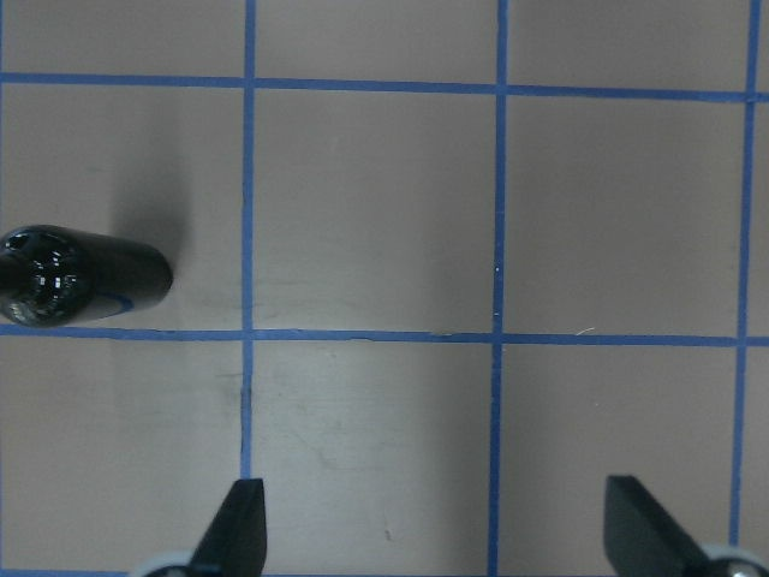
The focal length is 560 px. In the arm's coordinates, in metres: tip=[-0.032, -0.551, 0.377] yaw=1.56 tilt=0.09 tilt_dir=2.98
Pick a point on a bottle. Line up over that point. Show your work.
Bottle: at (63, 275)
Where the gripper would land: (395, 343)
Offset right in the picture ~ -0.227 m
Offset up in the picture ~ 0.067 m
Picture right, in the arm's axes = (cos(yaw), sin(yaw)) = (cos(1.56), sin(1.56)) = (0.011, 1.000)
Picture up, in the arm's axes = (-sin(yaw), cos(yaw)) = (-1.000, 0.011)
Move = offset right * picture right + offset up * picture up = -0.227 * (0.011, 1.000) + 0.067 * (-1.000, 0.011) = (-0.069, -0.226) m
Target = tip + move = (-0.032, -0.551) + (-0.069, -0.226) = (-0.101, -0.777) m
Distance to move = sqrt((-0.069)**2 + (-0.226)**2) = 0.236 m
Lined up before moving (within 0.02 m)? 0.236 >= 0.02, so no
